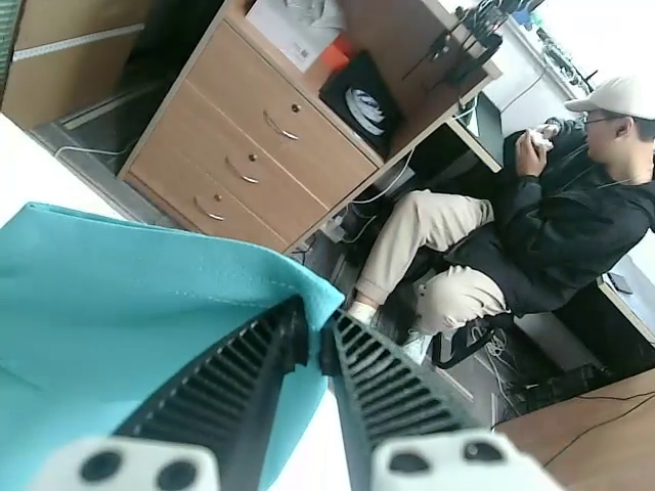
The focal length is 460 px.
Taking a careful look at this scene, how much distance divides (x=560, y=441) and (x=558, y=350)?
2.188 feet

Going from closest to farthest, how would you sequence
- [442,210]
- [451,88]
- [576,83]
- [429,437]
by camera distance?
[429,437] → [451,88] → [442,210] → [576,83]

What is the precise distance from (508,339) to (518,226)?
108.4 cm

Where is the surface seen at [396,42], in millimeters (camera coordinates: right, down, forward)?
(156, -542, 1232)

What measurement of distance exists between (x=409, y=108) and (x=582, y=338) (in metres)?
1.43

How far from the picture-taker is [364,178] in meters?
1.23

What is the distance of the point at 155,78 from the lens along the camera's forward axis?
5.762 feet

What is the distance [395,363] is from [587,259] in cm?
136.7

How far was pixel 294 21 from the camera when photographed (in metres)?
1.18

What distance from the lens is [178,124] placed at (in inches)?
49.98

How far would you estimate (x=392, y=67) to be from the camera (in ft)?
4.17

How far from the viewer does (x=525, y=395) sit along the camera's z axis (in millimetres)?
2142

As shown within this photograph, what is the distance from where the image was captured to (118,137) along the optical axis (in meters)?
1.48

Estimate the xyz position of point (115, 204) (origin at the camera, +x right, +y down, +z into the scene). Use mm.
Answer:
(-648, -121, 1347)

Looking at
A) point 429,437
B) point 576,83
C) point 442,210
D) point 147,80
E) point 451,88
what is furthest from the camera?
point 576,83

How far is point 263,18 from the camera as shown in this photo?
3.792ft

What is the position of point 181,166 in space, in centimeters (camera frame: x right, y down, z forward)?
(-45.3, -23.1, 134.1)

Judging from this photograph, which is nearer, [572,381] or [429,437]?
[429,437]

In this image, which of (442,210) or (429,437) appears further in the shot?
(442,210)

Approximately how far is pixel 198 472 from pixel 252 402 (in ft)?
0.07

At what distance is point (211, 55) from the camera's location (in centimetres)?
115.0

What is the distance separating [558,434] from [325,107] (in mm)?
1427

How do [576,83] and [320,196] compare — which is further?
[576,83]
